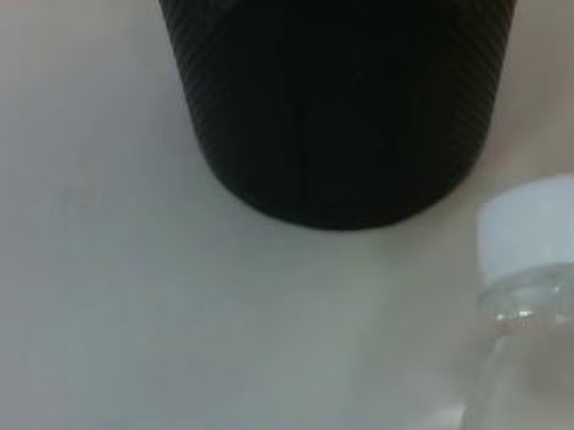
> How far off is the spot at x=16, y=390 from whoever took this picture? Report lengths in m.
Approx. 0.239 metres.
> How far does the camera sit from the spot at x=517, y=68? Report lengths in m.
Approx. 0.276 metres.
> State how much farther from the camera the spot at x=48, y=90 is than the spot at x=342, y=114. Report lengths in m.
Approx. 0.066 metres.
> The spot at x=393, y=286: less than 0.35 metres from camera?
Yep.
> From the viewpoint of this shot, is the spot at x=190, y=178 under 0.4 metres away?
Yep.
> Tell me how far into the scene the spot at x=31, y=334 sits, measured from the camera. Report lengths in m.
Approx. 0.246 metres.
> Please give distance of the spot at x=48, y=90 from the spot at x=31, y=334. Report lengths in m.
Approx. 0.071 metres.
